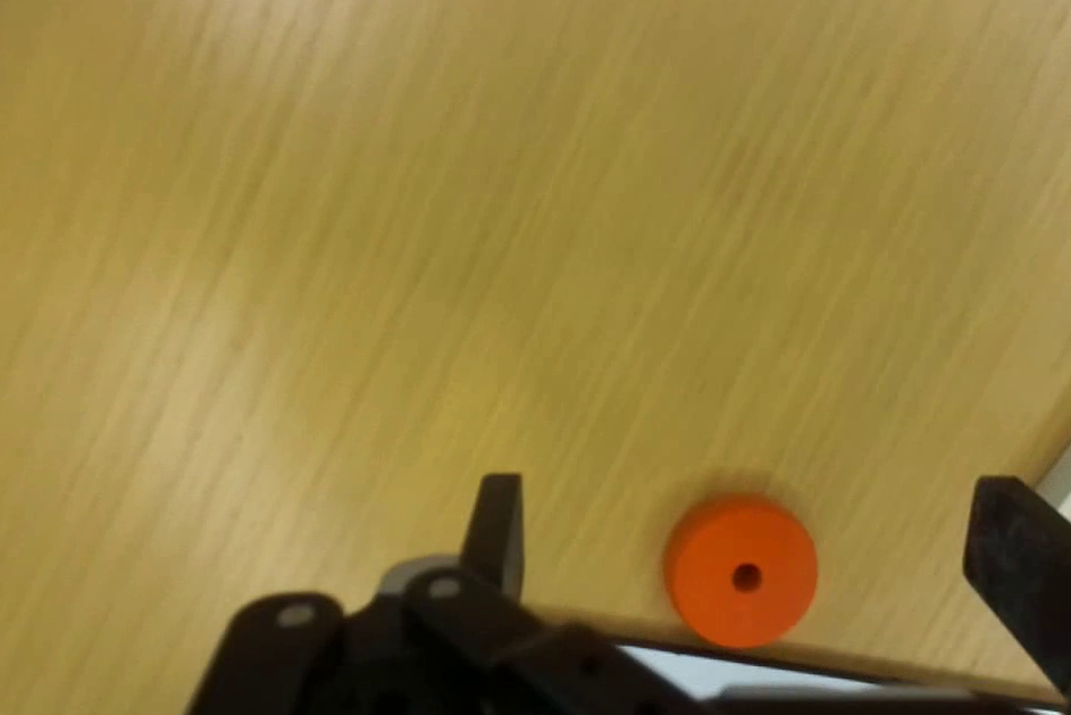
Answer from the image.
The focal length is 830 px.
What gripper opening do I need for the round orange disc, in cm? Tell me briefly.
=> 3.7 cm
